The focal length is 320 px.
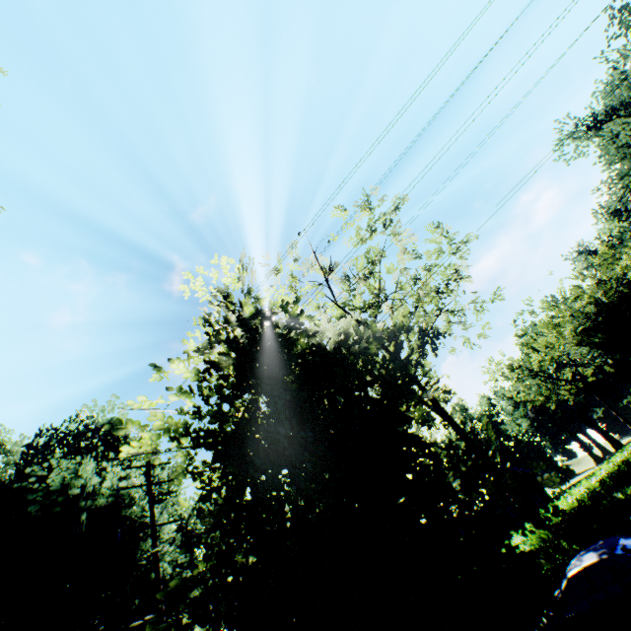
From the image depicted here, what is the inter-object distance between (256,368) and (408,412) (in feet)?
6.20

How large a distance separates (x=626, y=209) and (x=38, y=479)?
78280 mm

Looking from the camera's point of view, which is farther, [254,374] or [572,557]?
[572,557]

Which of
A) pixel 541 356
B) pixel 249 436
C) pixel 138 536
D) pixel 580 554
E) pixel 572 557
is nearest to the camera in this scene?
pixel 249 436

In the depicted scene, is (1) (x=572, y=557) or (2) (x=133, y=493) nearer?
(1) (x=572, y=557)

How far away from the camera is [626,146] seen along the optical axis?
38.8 metres

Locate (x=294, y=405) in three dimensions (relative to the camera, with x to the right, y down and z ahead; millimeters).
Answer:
(-266, 1132, 3959)

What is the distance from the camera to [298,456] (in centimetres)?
269

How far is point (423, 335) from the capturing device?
10.3 feet

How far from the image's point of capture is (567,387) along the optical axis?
6012 cm

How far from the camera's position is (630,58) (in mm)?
34594

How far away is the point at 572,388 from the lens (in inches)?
2366

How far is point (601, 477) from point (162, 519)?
34.0 m

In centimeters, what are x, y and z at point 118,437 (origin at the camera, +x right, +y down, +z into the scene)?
(-1837, 1137, 2947)

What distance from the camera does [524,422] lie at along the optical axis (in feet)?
254

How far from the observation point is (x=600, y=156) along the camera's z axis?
137ft

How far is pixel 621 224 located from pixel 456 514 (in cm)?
7159

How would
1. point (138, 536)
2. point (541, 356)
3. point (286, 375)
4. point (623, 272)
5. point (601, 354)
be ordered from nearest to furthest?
1. point (286, 375)
2. point (138, 536)
3. point (623, 272)
4. point (601, 354)
5. point (541, 356)

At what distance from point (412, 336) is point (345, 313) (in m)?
17.3

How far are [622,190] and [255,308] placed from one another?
5508cm

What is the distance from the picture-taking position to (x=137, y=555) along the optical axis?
72.9 feet

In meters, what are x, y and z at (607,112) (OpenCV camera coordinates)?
(34.40, -23.84, 37.12)

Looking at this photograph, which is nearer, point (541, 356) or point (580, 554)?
point (580, 554)
